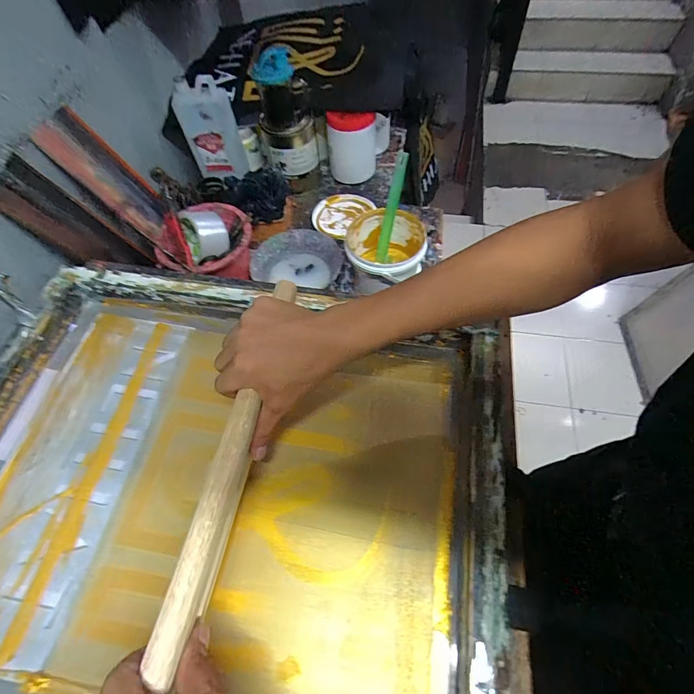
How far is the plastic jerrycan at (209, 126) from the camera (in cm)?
79.4
